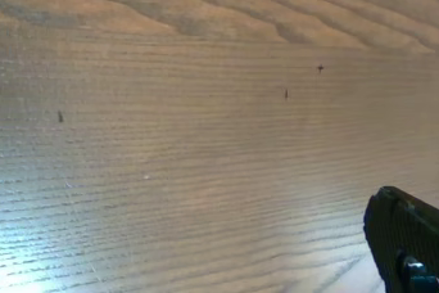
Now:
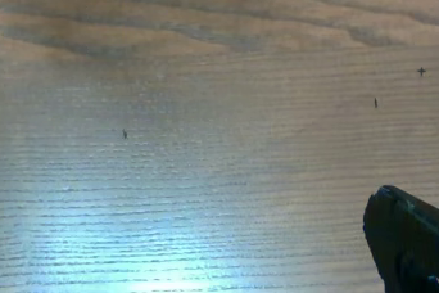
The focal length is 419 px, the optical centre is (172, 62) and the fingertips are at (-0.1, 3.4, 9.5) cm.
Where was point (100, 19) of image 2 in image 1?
out of view
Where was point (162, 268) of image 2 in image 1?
[86, 260]
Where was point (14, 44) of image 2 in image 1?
out of view
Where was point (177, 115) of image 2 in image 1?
[119, 97]
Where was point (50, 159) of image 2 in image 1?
out of view
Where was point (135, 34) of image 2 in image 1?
[82, 1]
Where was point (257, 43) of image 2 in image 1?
[201, 27]
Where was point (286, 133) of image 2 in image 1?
[215, 119]
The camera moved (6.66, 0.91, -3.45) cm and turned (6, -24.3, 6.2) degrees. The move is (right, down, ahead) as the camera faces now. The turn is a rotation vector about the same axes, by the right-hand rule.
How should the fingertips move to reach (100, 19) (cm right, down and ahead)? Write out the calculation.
In image 1: out of view, so can't triangulate
Depth by eye ≈ 24.7 cm
Right of the camera = (x - centre x) * depth / focal length = (100 - 172) * 24.7 / 419 = -4.2 cm
Down from the camera = (y - centre y) * depth / focal length = (19 - 62) * 24.7 / 419 = -2.5 cm
From the fingertips = (right, down, depth) - fingertips = (-4.2, -2.5, 24.7) - (-0.1, 3.4, 9.5) = (-4.1, -5.9, 15.2) cm
Between the fingers? no
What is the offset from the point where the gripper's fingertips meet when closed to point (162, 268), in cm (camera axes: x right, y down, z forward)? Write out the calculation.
In image 1: (86, 260)
Lens distortion: small
Corrected for the turn = (86, 260) rotated by (-6, 24.3, -6.2) degrees = (293, 319)
Parallax in x = 293 - 162 = 131 px
Pixels from centre = 293 - 172 = 121 px
Depth = (focal length * move right - pixels from centre * move ahead) / parallax = (419 * 6.66 - 121 * (-3.45)) / 131 = (2790.54 - (-417.45)) / 131 = 3207.99 / 131 = 24.5 cm
Right of the camera = (x - centre x) * depth / focal length = (162 - 172) * 24.5 / 419 = -0.6 cm
Down from the camera = (y - centre y) * depth / focal length = (268 - 62) * 24.5 / 419 = 12.0 cm
From the fingertips = (right, down, depth) - fingertips = (-0.6, 12.0, 24.5) - (-0.1, 3.4, 9.5) = (-0.5, 8.6, 15.0) cm
Between the fingers? no
